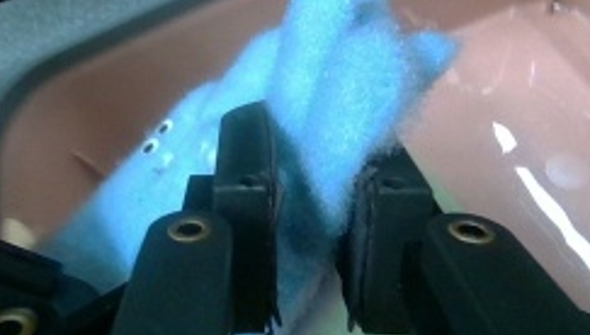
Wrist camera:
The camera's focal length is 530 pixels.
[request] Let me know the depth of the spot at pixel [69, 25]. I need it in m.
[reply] approx. 0.329m
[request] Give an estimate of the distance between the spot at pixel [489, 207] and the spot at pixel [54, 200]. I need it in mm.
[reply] approx. 179mm
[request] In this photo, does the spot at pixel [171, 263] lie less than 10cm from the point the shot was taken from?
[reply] yes
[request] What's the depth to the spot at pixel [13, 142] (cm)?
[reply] approx. 19.9cm
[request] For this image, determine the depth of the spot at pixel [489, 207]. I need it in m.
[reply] approx. 0.223m
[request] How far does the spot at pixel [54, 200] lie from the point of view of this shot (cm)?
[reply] approx. 21.6cm
